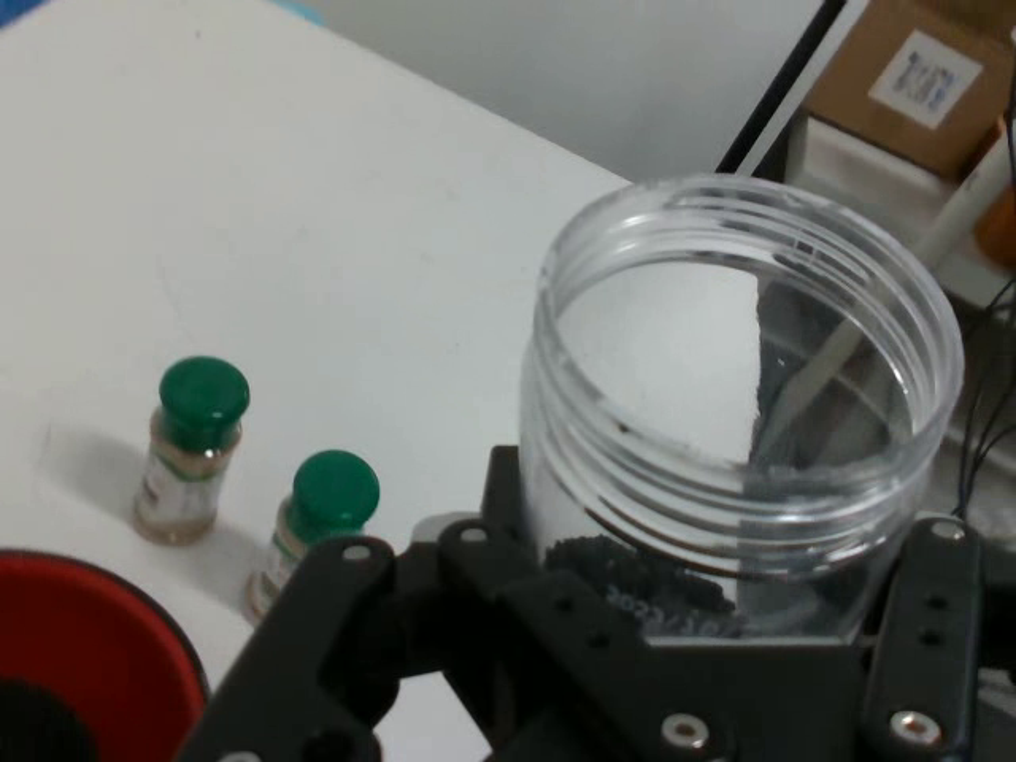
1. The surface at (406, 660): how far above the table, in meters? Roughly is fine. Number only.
0.30
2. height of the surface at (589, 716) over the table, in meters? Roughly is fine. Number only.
0.34
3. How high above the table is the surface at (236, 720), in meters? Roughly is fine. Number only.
0.33
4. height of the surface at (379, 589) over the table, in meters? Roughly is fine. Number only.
0.31
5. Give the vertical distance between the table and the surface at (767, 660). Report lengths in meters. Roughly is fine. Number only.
0.34
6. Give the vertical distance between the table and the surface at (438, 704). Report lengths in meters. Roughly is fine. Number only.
0.00
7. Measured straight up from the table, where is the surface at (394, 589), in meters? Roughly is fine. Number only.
0.31
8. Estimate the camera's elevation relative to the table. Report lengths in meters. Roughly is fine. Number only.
0.43
